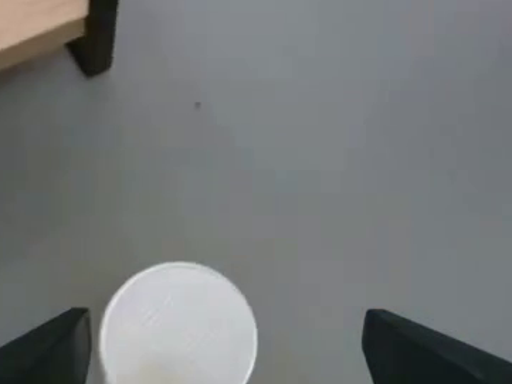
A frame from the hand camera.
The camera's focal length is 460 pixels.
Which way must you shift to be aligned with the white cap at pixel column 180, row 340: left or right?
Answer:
left
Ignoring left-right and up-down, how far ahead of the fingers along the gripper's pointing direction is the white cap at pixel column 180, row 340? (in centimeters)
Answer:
2.1 centimeters
